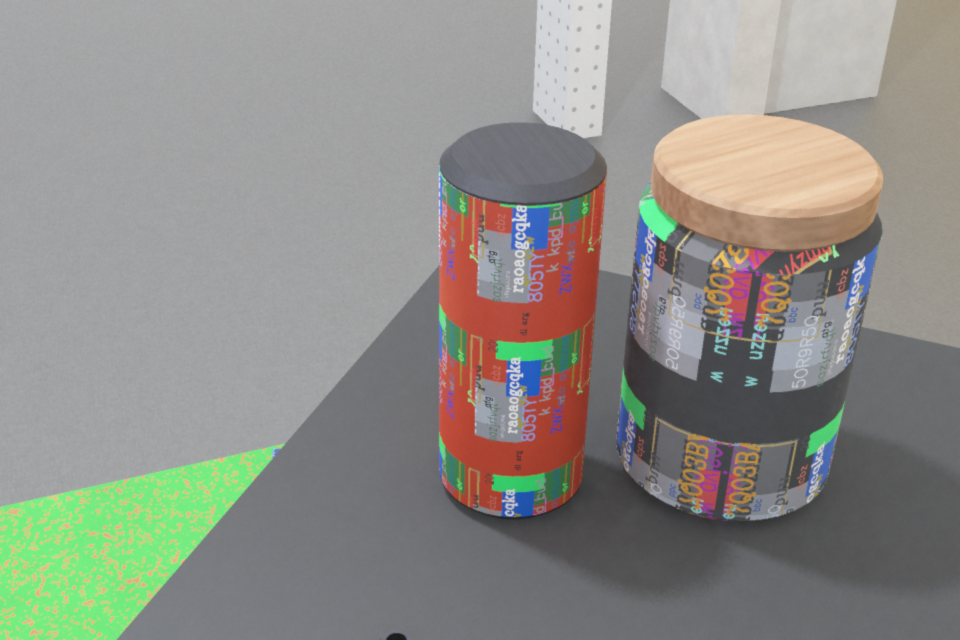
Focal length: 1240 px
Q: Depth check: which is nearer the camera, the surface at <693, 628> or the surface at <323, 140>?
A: I'd say the surface at <693, 628>.
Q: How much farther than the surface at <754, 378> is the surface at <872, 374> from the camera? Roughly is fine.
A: 12 centimeters farther.
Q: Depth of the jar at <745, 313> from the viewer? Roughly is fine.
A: Depth: 39 centimeters.
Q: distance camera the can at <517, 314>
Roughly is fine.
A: 39 centimeters.
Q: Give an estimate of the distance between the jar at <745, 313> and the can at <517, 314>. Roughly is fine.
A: Straight line: 7 centimeters.
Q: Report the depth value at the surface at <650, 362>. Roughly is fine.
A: Close to 42 centimeters.
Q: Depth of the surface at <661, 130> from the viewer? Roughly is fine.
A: It's roughly 300 centimeters from the lens.
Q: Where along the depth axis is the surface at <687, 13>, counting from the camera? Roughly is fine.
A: Somewhere near 302 centimeters.
